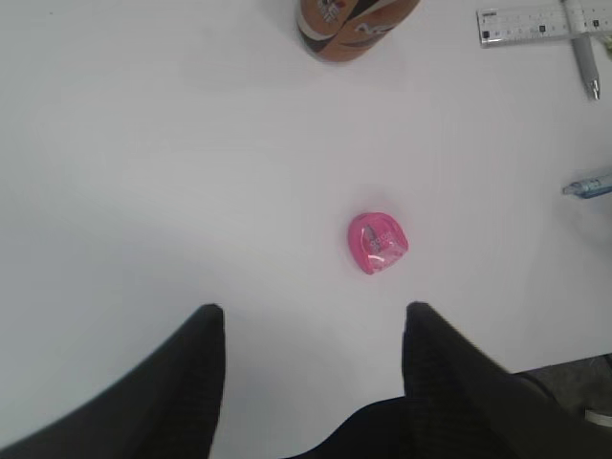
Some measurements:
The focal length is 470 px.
Could you figure out which of the pink pencil sharpener near x=378, y=244 and the surface at x=27, y=162 is farther away?
[A] the pink pencil sharpener near x=378, y=244
[B] the surface at x=27, y=162

A

What depth does the camera see the surface at x=506, y=186 at?
[A] 575mm
[B] 885mm
[C] 373mm
[D] 242mm

C

How much distance separates the camera from the surface at x=292, y=355?
[A] 1269mm
[B] 319mm
[C] 801mm
[D] 506mm

B

Does the surface at x=427, y=293 lie beyond 100mm of the camera?
[A] Yes
[B] No

A

What's the distance to the surface at x=291, y=240 from the camera position?
[A] 320mm
[B] 147mm
[C] 68mm

A

What's the distance to the surface at x=249, y=398 from the camera position?
[A] 158mm
[B] 607mm
[C] 1187mm
[D] 310mm

D

Could you tell me how far apart the pink pencil sharpener near x=378, y=244 and the surface at x=427, y=293 really are?
[A] 181mm
[B] 310mm
[C] 106mm
[D] 62mm

D

